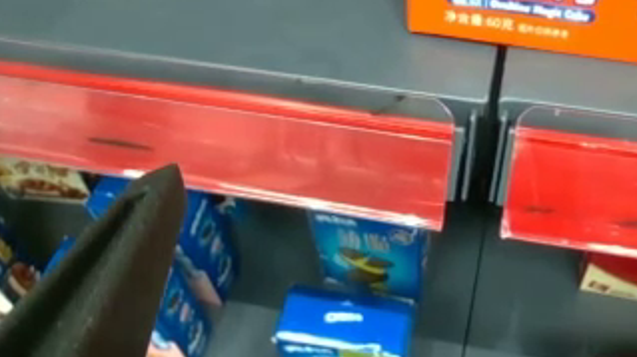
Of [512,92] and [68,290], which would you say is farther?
[512,92]

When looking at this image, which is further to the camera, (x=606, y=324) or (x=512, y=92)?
(x=606, y=324)

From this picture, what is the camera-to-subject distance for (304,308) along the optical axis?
1.605ft

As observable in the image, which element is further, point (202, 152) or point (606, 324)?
point (606, 324)

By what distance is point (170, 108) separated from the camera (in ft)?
0.820

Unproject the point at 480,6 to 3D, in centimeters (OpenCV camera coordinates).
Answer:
(5.7, -6.0, 22.7)

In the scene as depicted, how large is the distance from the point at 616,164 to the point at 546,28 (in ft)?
0.176

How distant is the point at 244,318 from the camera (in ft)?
2.023

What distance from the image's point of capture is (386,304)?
19.18 inches

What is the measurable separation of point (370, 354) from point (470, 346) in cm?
15.1

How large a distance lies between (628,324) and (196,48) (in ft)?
1.591

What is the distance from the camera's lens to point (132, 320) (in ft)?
0.327

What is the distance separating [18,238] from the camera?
2.292ft

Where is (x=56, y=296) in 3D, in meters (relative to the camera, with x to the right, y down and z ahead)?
(-0.035, 0.016, 0.091)

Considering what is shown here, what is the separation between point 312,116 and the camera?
23.5 cm

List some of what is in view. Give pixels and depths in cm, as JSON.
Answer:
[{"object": "red edge strip", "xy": [158, 110], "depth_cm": 25.2}]

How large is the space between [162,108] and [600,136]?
15.7 centimetres

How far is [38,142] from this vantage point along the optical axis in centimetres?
27.8
